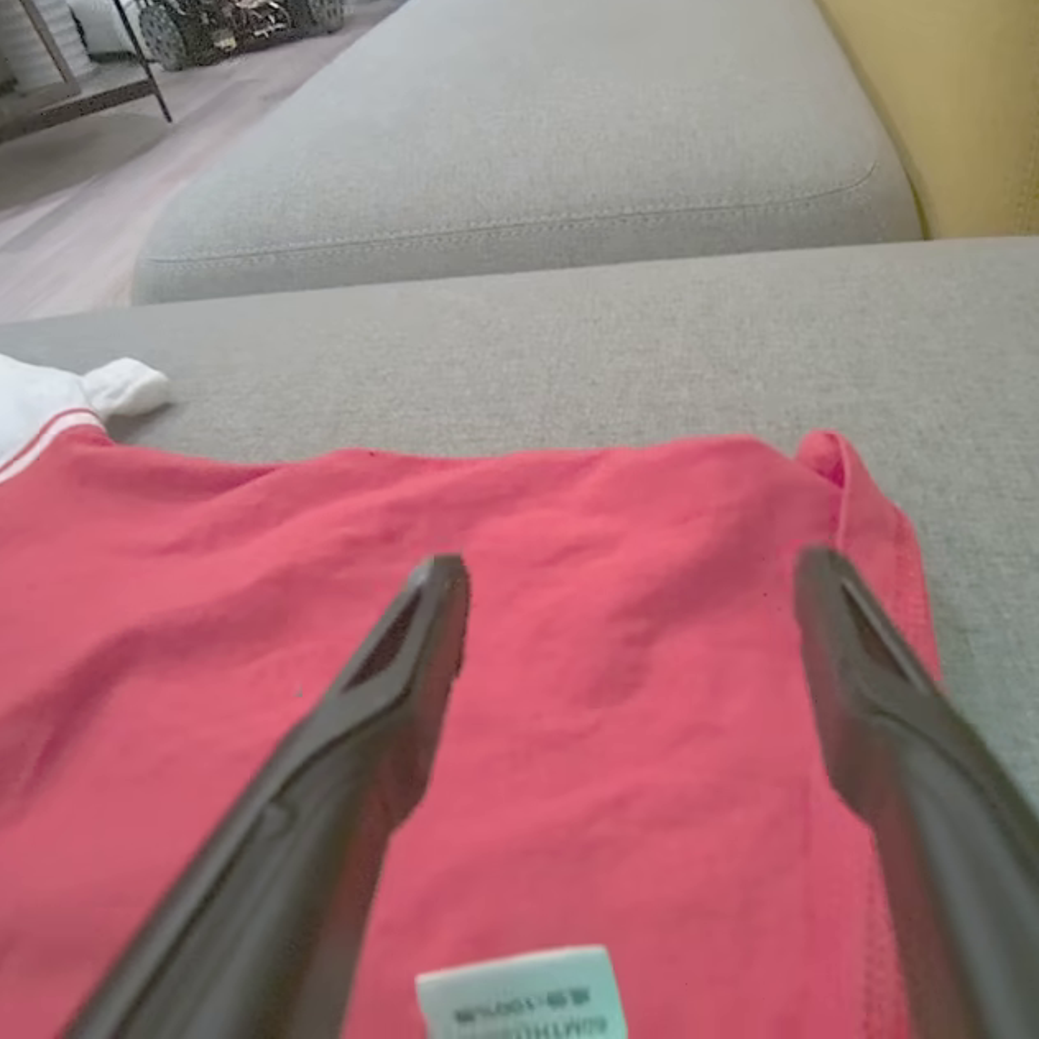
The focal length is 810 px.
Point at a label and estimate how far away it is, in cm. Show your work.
Pixel: (541, 995)
Endpoints: (416, 992), (617, 992)
Size in the image = 617 - 416 = 201 px
Real size ≈ 2.6 cm
Distance from the camera = focal length × real size / size in the image = 810 × 2.6 / 201 = 10.5 cm
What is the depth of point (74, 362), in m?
0.35
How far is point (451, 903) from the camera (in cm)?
14.4
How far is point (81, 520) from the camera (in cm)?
23.4
